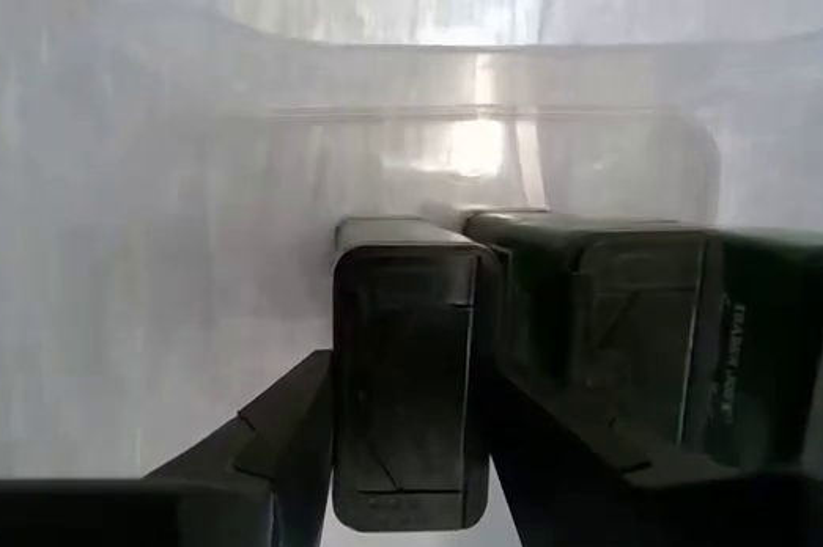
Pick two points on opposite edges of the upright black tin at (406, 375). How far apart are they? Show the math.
True span ≈ 2.6 cm
Edge pixels: (333, 373), (470, 377)
Apparent span = √((470 − 333)² + (377 − 373)²) = 137 px
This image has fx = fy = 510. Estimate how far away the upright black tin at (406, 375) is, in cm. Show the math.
Depth = focal length × true span / apparent span = 510 × 2.6 / 137 = 9.7 cm
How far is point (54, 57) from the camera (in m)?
0.154
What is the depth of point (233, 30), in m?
0.154
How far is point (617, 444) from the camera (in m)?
0.066
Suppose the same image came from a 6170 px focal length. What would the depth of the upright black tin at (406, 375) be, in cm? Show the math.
Depth = focal length × true span / apparent span = 6170 × 2.6 / 137 = 117.1 cm
